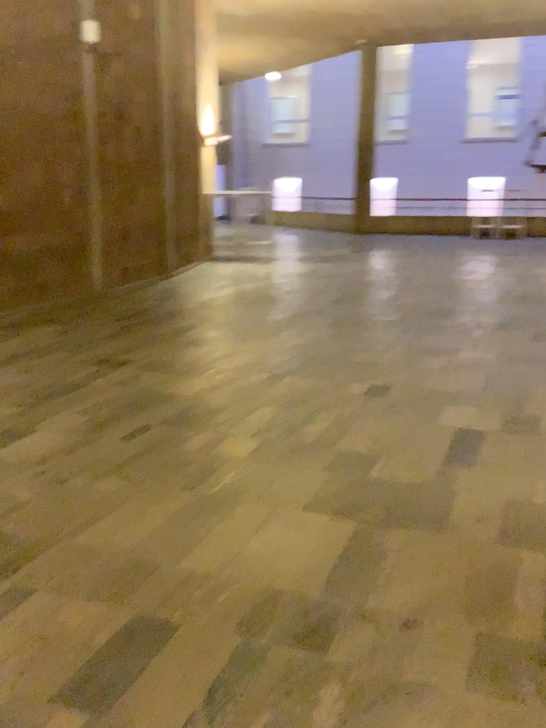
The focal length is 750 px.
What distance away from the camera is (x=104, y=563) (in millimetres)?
2691

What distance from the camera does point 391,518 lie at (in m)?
3.09

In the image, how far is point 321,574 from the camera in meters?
2.66

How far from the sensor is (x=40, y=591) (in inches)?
99.0

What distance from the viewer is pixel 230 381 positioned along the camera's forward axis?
16.3 ft

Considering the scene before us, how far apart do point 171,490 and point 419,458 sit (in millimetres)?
1252

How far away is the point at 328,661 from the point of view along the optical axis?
86.1 inches

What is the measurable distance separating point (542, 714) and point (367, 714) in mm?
456

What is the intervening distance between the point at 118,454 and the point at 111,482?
342mm

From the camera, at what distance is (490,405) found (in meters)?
4.56

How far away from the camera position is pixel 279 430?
412 centimetres

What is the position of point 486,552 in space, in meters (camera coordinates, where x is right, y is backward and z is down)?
(0.79, -2.81, 0.70)

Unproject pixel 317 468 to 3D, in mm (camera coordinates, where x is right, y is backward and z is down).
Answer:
(214, -3583, 498)

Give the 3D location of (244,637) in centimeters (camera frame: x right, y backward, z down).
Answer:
(-9, -230, 82)

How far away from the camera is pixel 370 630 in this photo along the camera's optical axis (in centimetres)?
234
